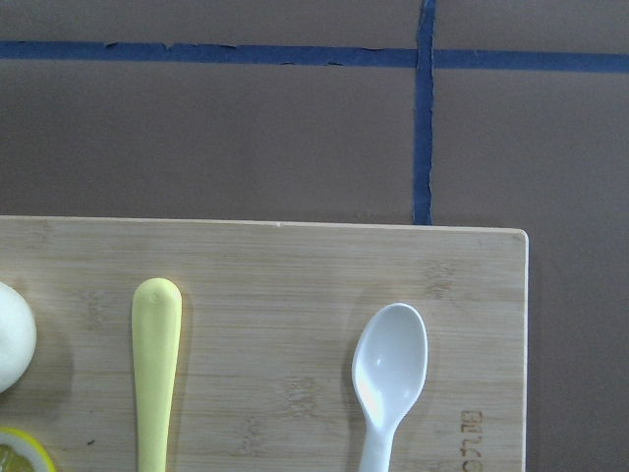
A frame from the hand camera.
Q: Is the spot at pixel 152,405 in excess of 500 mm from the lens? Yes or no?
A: no
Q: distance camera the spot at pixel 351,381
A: 21.5 cm
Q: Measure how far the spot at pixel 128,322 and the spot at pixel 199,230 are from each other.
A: 5.5 cm
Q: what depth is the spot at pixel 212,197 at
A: 23.4 cm
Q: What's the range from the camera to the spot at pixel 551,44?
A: 23.5 cm
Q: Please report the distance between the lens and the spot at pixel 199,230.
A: 21.8 cm
